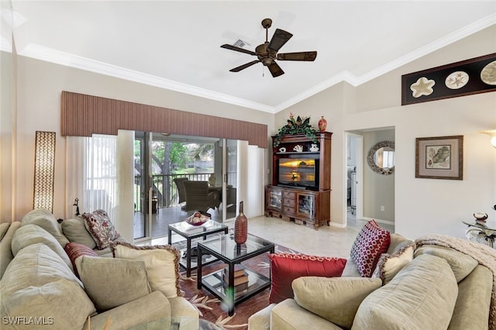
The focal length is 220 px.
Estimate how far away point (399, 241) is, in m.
1.78
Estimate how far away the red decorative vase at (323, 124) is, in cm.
469.5
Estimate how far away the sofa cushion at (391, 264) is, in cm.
129.5
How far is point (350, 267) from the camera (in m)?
1.89
